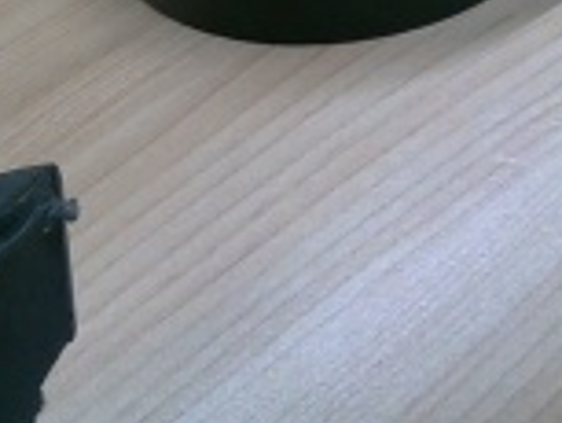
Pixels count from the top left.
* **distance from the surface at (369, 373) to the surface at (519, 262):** 0.040 meters.
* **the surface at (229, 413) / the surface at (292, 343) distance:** 0.018 meters.
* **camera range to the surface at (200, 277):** 0.176 meters.
